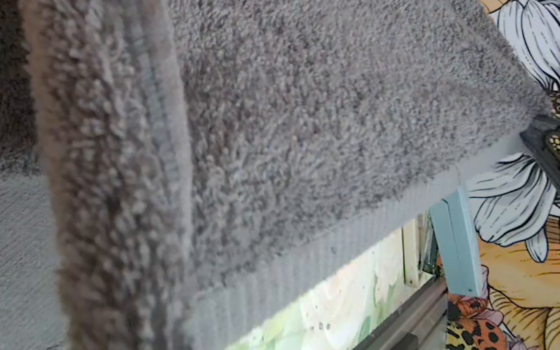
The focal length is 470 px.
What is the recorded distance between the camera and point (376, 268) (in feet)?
1.674

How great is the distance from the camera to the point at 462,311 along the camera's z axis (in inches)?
32.90

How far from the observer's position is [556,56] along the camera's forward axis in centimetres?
75.5

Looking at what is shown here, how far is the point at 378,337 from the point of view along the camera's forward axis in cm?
52.7

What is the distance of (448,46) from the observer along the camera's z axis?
28.2cm

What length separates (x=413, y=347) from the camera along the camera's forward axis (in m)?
0.610

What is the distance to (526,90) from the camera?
36.8 centimetres

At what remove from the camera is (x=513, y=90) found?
353 millimetres
